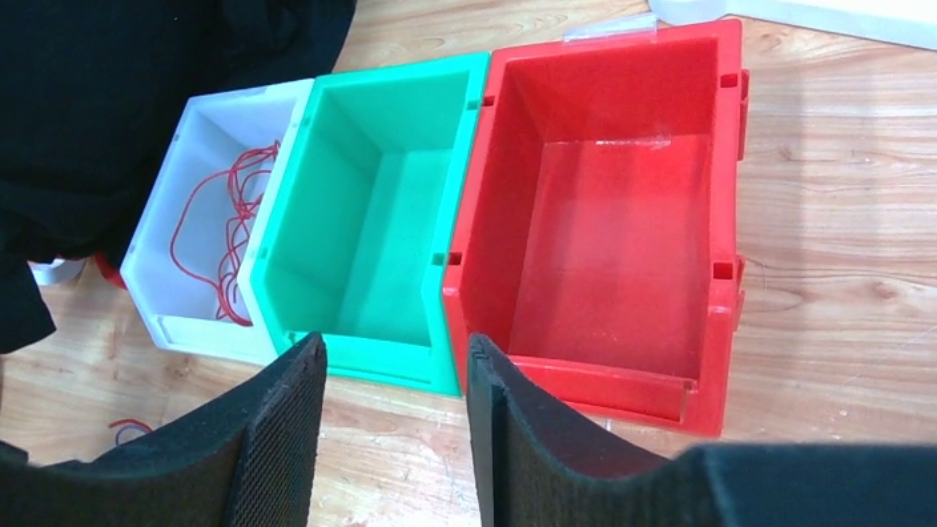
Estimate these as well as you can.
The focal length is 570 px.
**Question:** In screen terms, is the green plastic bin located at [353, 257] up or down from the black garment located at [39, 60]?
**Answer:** down

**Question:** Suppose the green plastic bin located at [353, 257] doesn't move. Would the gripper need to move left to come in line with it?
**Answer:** yes

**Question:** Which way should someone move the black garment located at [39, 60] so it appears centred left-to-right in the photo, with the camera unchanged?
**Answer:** right

